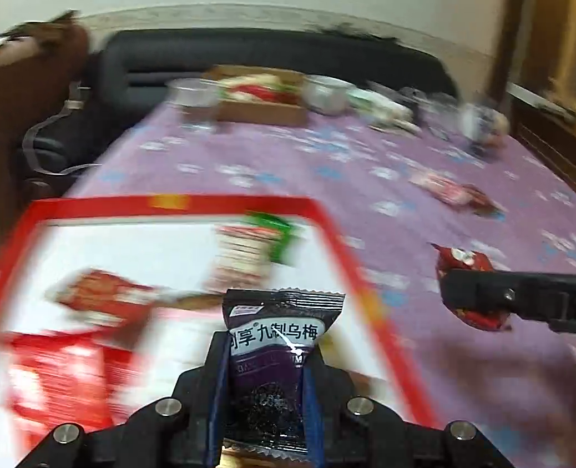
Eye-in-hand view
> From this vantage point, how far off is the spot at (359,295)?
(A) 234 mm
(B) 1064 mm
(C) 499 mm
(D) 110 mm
A
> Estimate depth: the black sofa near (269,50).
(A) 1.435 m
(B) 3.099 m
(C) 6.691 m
A
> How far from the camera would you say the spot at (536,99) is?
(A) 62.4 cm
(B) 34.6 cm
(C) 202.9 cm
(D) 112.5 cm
D
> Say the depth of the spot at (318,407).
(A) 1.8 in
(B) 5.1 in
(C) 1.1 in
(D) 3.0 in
D
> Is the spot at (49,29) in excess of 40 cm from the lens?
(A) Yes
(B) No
A
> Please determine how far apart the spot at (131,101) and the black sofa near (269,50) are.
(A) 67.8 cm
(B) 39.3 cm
A
